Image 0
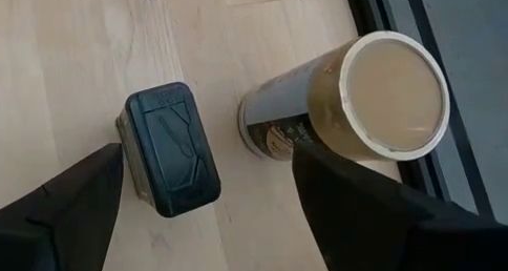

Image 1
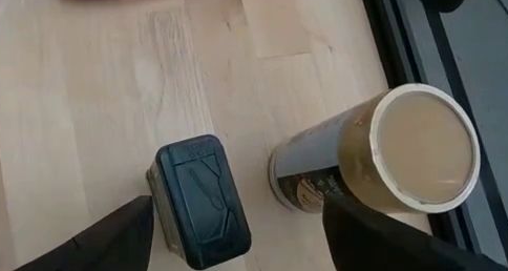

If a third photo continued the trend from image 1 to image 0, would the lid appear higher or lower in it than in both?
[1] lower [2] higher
[2] higher
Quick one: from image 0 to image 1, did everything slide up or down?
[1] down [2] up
[1] down
